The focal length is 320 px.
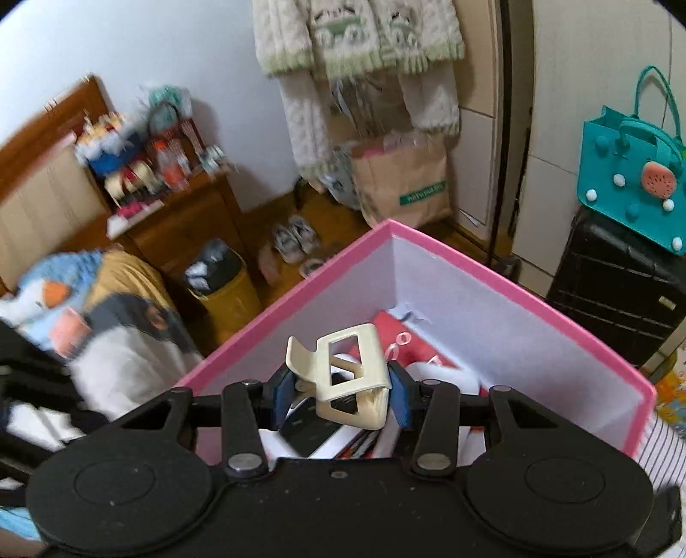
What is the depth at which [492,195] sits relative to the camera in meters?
1.067

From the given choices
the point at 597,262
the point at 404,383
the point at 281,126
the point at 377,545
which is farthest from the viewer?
the point at 281,126

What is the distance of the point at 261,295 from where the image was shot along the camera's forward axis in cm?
129.6

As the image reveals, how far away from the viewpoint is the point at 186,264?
3.558ft

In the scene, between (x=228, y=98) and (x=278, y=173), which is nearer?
(x=228, y=98)

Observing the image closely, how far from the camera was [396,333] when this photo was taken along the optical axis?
26.0 centimetres

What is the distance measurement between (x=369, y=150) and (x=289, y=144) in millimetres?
571

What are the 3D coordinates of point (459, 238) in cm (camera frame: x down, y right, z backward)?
(-25.4, 51.6, -128.1)

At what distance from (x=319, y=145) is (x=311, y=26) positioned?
1.178ft

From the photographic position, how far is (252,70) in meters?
1.078

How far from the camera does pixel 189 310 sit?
114.7 centimetres

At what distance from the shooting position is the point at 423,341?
0.251 metres

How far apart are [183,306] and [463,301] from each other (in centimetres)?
114.4

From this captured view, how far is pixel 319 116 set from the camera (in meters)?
0.796

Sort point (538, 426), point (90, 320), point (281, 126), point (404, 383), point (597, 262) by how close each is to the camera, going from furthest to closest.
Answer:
point (281, 126) → point (90, 320) → point (597, 262) → point (404, 383) → point (538, 426)

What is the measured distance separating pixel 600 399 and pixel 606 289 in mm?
611

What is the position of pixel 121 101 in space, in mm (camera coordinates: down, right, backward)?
(-768, -854, -855)

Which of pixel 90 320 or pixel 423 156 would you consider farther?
pixel 423 156

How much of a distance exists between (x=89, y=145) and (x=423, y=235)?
114.4 cm

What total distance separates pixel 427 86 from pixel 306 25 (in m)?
0.473

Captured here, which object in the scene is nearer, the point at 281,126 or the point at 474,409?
the point at 474,409

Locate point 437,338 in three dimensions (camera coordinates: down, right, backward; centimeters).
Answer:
(3.4, 8.1, -25.3)

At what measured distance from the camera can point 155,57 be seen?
81.7 cm
